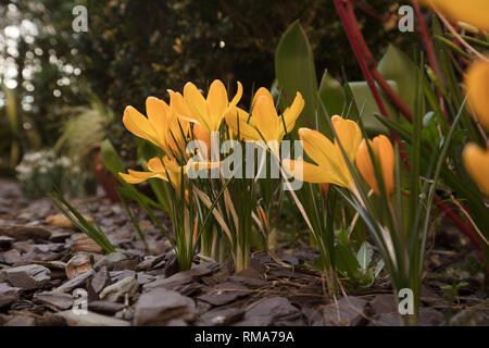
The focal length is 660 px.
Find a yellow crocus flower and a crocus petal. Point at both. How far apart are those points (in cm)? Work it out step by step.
Yellow crocus flower: pixel (265, 120), depth ≈ 41.4 cm
Crocus petal: pixel (310, 172), depth ≈ 37.8 cm
Gap across the image ≈ 4.1 cm
Depth gap = 41.4 − 37.8 = 3.6 cm
Distance = √(gap across the image² + depth gap²) = √(4.1² + 3.6²) = 5.5 cm
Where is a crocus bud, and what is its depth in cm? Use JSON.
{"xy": [383, 160], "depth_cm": 36.2}
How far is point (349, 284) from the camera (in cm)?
44.0
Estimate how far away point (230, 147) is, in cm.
45.7
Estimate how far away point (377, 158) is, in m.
0.359
